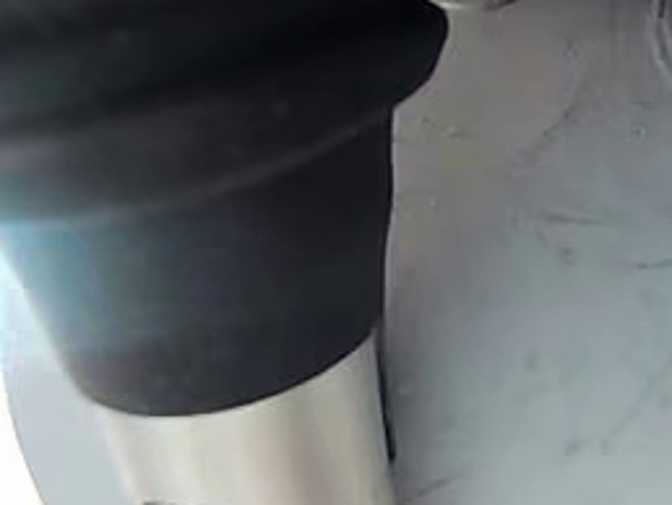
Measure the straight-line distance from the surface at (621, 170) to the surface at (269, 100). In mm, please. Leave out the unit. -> 39
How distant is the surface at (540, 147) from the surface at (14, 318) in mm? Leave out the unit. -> 60
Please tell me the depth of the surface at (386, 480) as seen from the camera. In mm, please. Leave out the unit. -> 78
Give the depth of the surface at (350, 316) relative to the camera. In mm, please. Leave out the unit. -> 67
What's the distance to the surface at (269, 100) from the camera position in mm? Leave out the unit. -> 54
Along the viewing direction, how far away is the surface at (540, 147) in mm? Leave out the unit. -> 77
